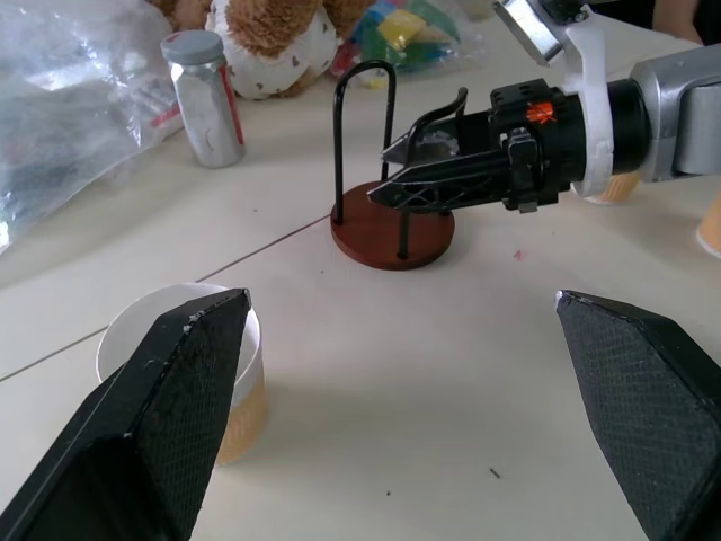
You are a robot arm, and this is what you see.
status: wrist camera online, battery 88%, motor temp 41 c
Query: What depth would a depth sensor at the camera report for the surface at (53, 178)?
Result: Around 0.35 metres.
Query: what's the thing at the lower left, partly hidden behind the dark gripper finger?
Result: a white and tan paper cup
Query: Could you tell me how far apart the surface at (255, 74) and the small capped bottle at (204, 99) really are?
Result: Estimated: 0.10 metres.
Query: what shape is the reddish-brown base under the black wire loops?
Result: it's a flat, round disc.
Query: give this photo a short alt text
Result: robot gripper reaching toward a black wire rack on a table
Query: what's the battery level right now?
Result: the battery is at 88%.
